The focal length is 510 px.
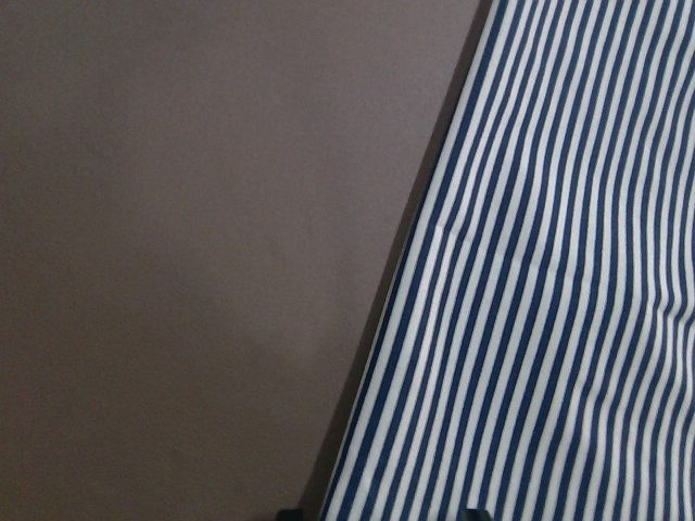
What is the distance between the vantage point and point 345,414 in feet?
0.53

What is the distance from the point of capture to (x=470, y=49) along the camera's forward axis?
0.19m

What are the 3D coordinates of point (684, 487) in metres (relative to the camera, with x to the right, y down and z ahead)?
(0.121, 0.081, 0.181)

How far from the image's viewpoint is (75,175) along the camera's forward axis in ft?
0.50

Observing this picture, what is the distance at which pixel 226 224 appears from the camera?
6.29 inches

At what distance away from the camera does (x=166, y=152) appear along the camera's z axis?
15.8 centimetres

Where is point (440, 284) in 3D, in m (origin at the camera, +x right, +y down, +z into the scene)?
(0.031, 0.007, 0.171)

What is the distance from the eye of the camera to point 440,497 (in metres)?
0.16

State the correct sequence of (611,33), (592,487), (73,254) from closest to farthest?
(73,254), (592,487), (611,33)

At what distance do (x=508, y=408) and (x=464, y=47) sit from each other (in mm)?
130

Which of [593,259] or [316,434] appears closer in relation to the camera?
[316,434]

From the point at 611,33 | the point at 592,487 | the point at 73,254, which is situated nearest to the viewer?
the point at 73,254

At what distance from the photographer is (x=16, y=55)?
151 mm

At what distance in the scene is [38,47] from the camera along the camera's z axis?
0.501 feet

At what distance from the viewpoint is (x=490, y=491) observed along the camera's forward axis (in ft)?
0.54

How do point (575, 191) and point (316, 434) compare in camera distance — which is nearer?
point (316, 434)

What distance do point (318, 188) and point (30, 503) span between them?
124mm

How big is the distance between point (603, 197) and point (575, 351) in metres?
0.06

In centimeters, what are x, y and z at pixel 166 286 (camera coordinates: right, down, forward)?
(-5.5, 0.7, 15.4)

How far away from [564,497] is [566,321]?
59 millimetres

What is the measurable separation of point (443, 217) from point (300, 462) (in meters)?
0.09

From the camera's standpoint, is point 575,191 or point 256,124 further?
point 575,191

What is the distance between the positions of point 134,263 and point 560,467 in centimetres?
15.4
